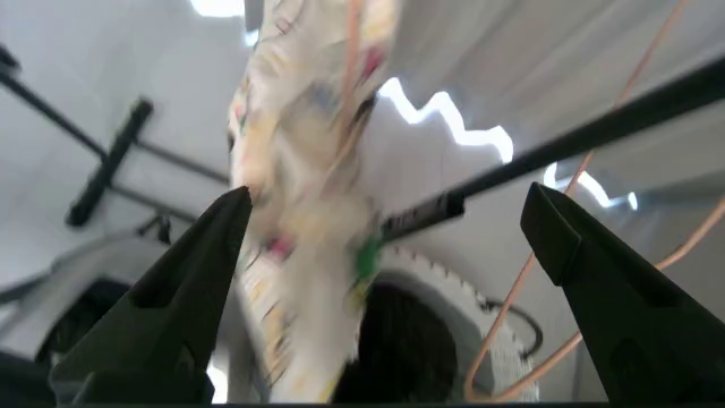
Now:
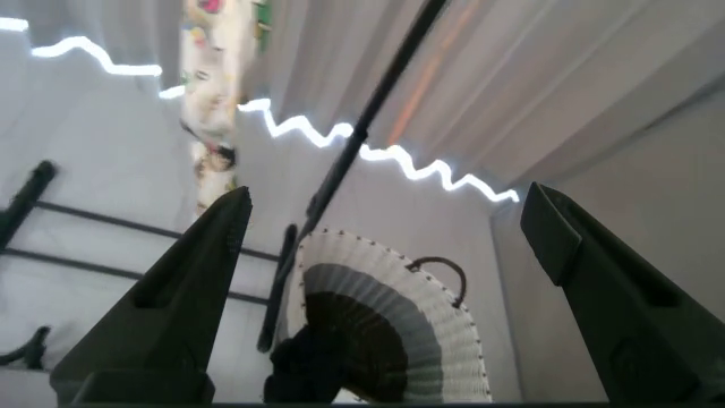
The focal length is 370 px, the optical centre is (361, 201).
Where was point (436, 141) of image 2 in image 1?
[555, 134]
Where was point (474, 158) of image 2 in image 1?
[596, 161]
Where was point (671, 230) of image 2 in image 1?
out of view
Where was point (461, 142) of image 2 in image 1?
hidden
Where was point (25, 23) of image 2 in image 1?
out of view
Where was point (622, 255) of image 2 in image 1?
on the gripper
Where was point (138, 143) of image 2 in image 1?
[230, 88]
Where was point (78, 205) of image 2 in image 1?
[171, 149]
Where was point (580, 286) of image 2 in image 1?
on the gripper
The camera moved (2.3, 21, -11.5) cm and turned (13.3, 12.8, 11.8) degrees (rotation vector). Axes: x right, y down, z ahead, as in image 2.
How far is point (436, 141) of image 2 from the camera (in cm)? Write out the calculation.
In image 1: (555, 134)
Lens distortion: small
Corrected for the turn = (555, 134) rotated by (-13.3, -12.8, -11.8) degrees = (449, 196)
Shift in y = 196 - 141 = 55 px
Pixels from centre = 196 - 201 = -5 px
Depth = (focal length * move down - pixels from centre * move ahead) / shift = (370 * 21 - (-5) * (-11.5)) / 55 = (7770 - 57.5) / 55 = 7712.5 / 55 = 140.2 cm
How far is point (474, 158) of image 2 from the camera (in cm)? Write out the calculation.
In image 1: (596, 161)
Lens distortion: small
Corrected for the turn = (596, 161) rotated by (-13.3, -12.8, -11.8) degrees = (488, 212)
Shift in y = 212 - 158 = 54 px
Pixels from centre = 212 - 201 = 11 px
Depth = (focal length * move down - pixels from centre * move ahead) / shift = (370 * 21 - 11 * (-11.5)) / 54 = (7770 - (-126.5)) / 54 = 7896.5 / 54 = 146.2 cm
